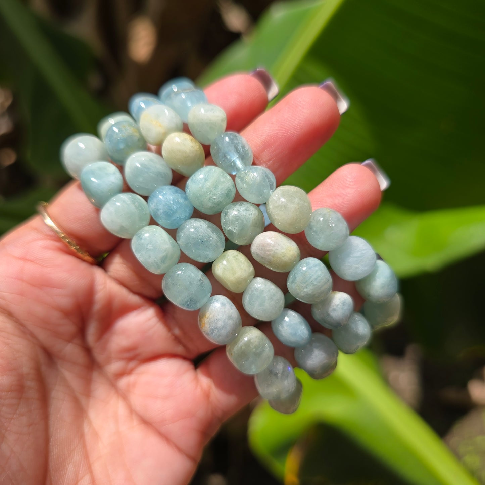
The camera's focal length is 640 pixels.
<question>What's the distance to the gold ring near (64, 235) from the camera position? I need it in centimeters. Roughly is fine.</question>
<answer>14</answer>
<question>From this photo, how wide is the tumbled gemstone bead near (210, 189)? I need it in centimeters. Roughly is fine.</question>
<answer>1</answer>
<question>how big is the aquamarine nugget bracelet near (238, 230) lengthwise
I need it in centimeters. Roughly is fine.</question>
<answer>7</answer>
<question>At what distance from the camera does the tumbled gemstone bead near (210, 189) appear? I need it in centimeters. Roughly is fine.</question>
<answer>13</answer>
